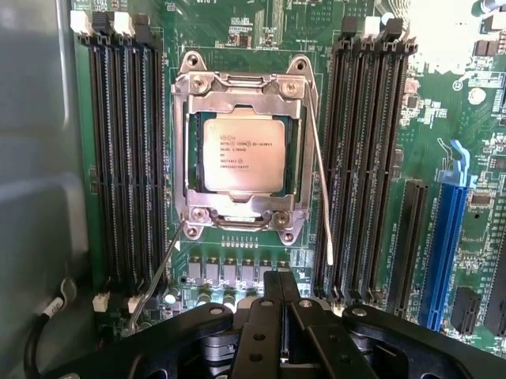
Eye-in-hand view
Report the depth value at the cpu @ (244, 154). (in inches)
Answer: 6.4 inches
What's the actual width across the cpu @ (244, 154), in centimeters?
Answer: 4.2 centimeters
